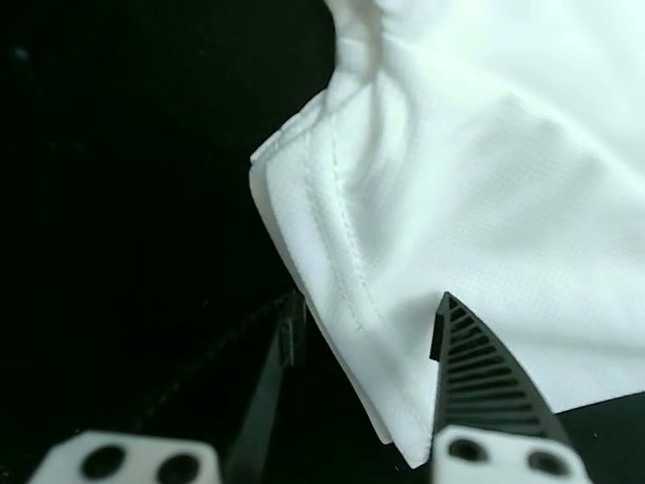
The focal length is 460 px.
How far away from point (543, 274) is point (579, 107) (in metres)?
0.052

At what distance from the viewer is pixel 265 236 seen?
5.81 inches

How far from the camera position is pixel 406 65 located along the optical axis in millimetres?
130

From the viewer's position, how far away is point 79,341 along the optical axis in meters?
0.161

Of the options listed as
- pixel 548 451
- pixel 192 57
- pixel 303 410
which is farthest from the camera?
pixel 303 410

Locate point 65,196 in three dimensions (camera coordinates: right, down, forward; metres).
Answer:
(-0.078, -0.012, 0.142)

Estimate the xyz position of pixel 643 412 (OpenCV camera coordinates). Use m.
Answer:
(0.121, 0.066, 0.169)

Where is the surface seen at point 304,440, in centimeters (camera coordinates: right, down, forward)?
(-0.5, 7.8, 17.5)

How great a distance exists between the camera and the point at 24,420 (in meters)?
0.173

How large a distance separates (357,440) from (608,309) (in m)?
0.100

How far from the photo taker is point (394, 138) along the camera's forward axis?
13.6 cm

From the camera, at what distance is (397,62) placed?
0.130 metres

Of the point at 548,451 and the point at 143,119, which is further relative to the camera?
the point at 143,119

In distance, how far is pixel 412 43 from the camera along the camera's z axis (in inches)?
5.07

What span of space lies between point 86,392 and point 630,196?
19.6 centimetres

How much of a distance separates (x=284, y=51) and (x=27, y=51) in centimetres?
7.2

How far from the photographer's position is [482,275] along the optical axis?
14.4cm

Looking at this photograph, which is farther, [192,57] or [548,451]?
[192,57]

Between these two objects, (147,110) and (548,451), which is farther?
(147,110)

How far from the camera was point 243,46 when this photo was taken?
5.05 inches

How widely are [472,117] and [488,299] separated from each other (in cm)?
5.7

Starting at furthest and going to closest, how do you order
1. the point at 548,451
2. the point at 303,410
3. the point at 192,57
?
1. the point at 303,410
2. the point at 192,57
3. the point at 548,451

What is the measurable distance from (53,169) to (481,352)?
0.429 feet
